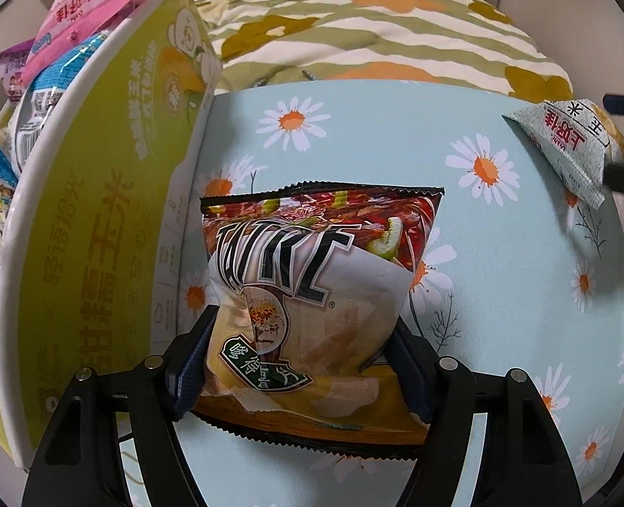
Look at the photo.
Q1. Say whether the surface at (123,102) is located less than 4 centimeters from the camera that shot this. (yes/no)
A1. No

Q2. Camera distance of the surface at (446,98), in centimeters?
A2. About 16.1 centimeters.

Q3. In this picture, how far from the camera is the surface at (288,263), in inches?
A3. 2.8 inches.

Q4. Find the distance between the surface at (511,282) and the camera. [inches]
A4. Around 4.9 inches.

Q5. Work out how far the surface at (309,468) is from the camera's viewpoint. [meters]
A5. The camera is 0.113 meters from the surface at (309,468).

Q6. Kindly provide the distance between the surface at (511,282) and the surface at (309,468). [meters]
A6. My estimate is 0.160 meters.

